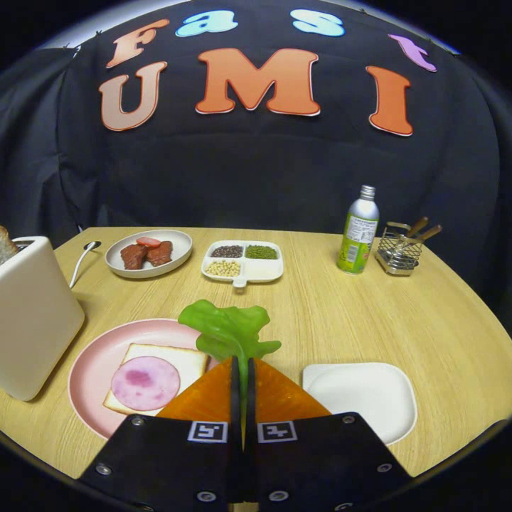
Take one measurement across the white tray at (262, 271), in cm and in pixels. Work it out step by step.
Physical span ≈ 17.3 cm
Opposite edges: (201, 264), (283, 264)
Span in pixels = 283 - 201 = 82 px
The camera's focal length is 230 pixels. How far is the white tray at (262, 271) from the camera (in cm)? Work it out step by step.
Distance from the camera = focal length × physical span / span in pixels = 230 × 17.3 / 82 = 48.5 cm
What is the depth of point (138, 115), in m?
0.59
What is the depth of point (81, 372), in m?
0.20
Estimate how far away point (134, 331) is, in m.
0.28
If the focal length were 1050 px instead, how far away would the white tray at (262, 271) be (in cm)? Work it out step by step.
Distance from the camera = focal length × physical span / span in pixels = 1050 × 17.3 / 82 = 221.5 cm
